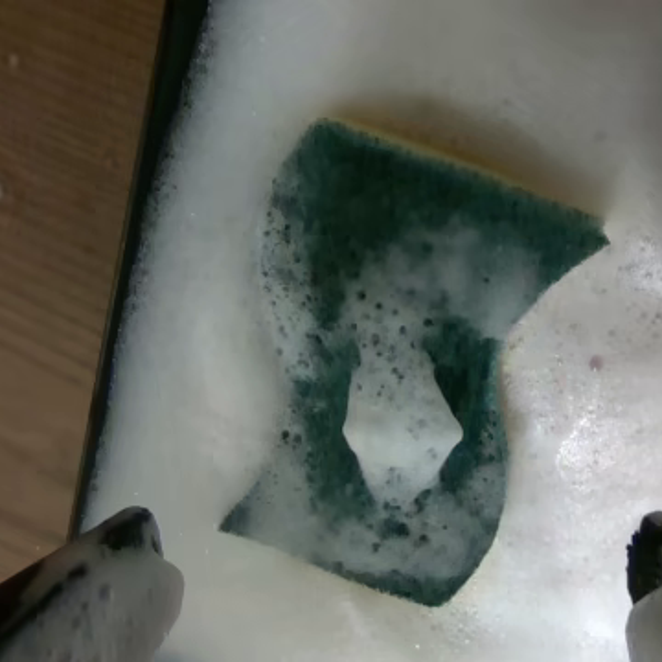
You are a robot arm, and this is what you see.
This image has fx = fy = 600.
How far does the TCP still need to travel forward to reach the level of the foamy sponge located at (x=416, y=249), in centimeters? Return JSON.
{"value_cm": 5.5}
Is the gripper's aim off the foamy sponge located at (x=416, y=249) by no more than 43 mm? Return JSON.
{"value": true}
